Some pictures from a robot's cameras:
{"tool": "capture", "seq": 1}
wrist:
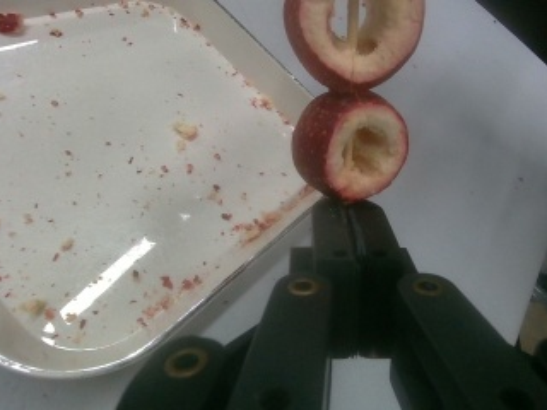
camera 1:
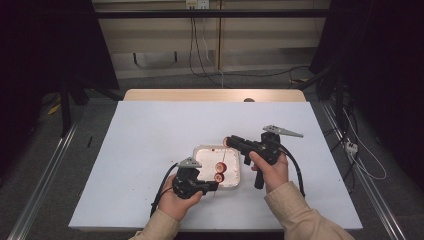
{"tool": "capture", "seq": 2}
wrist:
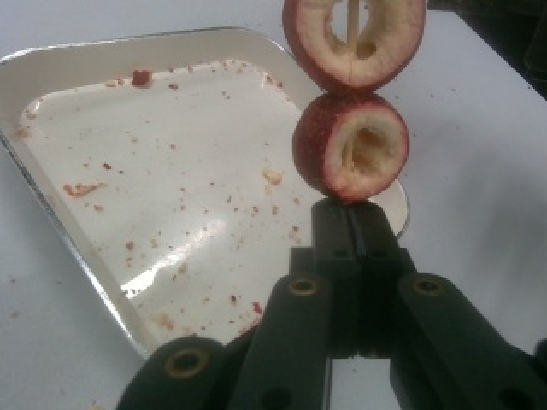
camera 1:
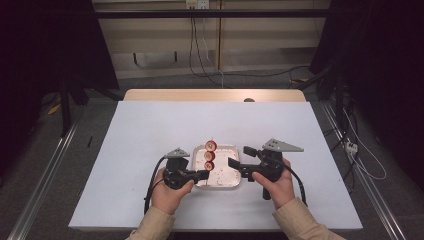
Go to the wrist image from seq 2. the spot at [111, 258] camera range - 141 millimetres
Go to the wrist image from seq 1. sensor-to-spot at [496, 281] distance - 189 millimetres
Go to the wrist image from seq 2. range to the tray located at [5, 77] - 149 millimetres
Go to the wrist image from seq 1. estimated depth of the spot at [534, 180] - 251 millimetres
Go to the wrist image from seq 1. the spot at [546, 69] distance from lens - 358 millimetres
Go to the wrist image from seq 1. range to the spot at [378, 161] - 98 millimetres
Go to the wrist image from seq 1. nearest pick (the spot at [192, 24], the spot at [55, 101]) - The spot at [55, 101]
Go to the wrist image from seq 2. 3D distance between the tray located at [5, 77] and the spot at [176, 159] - 68 millimetres
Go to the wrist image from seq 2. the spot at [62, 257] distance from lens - 138 millimetres
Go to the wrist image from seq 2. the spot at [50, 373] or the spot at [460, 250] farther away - The spot at [460, 250]
